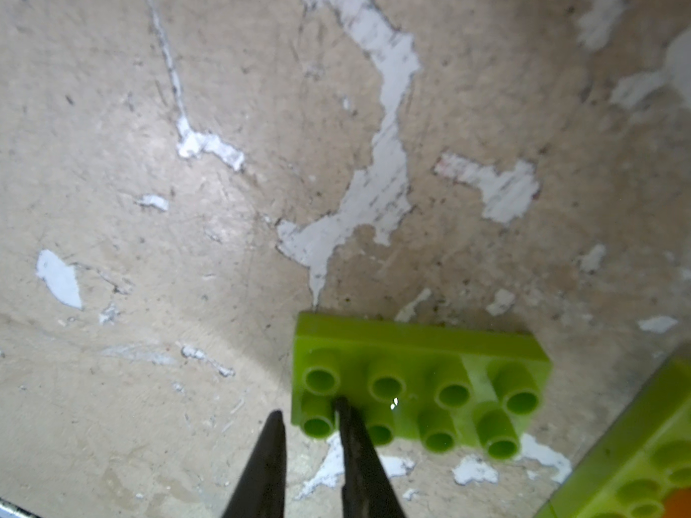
Relative to where the gripper currently aims, the lime green studded plastic brick at (441,386) lies 31 mm right and 22 mm up.
